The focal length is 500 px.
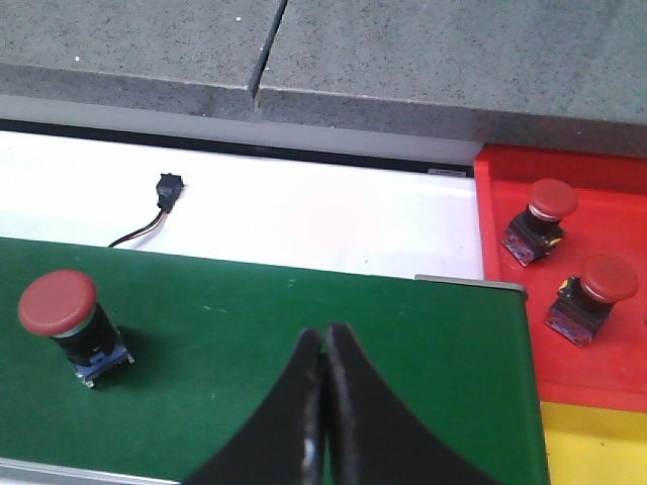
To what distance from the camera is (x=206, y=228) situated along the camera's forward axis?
465 millimetres

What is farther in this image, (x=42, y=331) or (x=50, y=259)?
(x=50, y=259)

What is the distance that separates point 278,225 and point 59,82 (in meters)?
0.243

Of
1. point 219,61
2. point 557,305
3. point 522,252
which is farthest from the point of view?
point 219,61

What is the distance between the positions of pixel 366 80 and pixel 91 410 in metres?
0.338

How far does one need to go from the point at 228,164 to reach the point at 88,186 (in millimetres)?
138

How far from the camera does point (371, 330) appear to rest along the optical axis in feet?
1.082

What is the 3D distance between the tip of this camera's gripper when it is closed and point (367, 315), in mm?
223

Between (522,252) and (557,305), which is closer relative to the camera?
(557,305)

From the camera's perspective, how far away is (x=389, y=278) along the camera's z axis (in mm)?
353

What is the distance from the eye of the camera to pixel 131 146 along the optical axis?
1.744 feet

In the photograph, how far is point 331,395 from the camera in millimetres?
86

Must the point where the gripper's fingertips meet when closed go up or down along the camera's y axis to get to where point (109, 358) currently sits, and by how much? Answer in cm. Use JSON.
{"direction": "down", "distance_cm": 4.2}

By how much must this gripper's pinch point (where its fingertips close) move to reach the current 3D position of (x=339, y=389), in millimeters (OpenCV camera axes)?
(0, -5, -32)

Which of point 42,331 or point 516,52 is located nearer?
point 42,331

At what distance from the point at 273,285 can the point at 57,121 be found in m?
0.348

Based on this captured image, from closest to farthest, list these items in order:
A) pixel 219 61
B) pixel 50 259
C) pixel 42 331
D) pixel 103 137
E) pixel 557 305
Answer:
pixel 42 331
pixel 50 259
pixel 557 305
pixel 219 61
pixel 103 137

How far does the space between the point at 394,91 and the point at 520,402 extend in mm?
272

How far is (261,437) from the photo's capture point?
0.232 feet

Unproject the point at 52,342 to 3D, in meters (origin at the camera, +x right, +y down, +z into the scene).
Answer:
(-0.172, 0.071, 0.322)

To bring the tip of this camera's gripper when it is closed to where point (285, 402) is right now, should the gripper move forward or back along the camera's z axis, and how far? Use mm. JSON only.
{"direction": "back", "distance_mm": 37}

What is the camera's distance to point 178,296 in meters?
0.342

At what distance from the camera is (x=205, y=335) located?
0.326m

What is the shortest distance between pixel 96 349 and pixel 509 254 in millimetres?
340

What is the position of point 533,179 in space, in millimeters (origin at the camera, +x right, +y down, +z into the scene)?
(210, -51, 494)

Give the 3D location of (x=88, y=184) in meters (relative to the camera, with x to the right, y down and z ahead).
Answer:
(-0.230, -0.046, 0.498)

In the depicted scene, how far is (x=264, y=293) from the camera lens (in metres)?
0.344
